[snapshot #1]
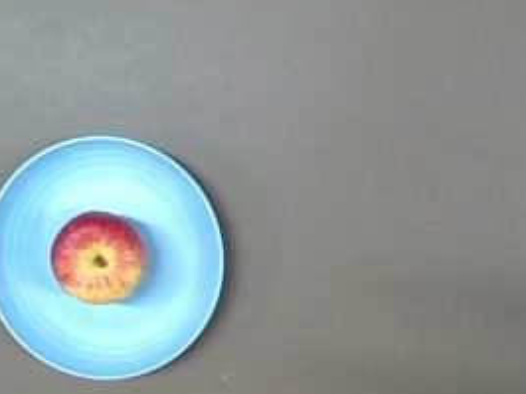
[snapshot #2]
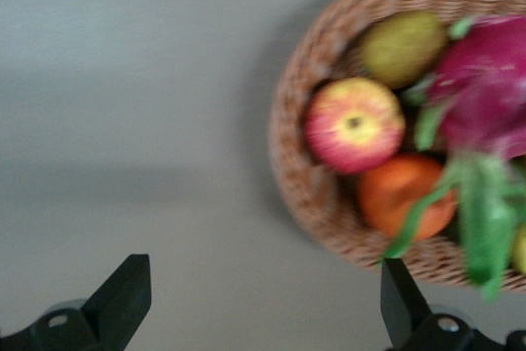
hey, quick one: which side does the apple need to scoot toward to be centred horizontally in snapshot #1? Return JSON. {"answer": "right"}
